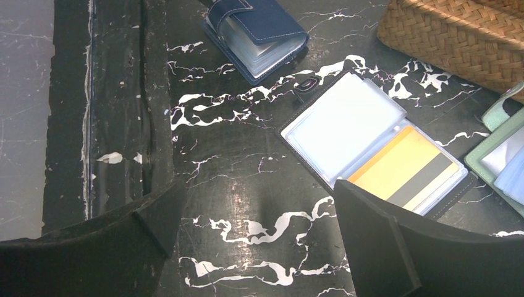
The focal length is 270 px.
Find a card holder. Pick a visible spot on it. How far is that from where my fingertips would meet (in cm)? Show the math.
Where the fingertips would meet: at (259, 185), depth ≈ 14.9 cm
Card holder: at (353, 139), depth ≈ 25.0 cm
Ahead = object depth - fingertip depth = 25.0 - 14.9 = 10.1 cm
Right of the fingertips ≈ 8.7 cm
Down from the fingertips ≈ -3.0 cm
Total distance = √(ahead² + right² + down²) = √(10.1² + 8.7² + (-3.0)²) = 13.7 cm
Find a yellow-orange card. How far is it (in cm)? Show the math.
Location: (409, 168)
Opposite edges: (381, 149), (425, 198)
Size in the image = √((425 - 381)² + (198 - 149)²) = 66 px
Real size ≈ 5.5 cm
Distance = focal length × real size / size in the image = 270 × 5.5 / 66 = 22.5 cm
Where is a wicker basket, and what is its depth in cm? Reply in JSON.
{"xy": [461, 34], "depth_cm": 21.1}
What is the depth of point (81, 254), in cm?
6.4
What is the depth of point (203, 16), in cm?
31.8
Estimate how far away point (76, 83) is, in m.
0.323
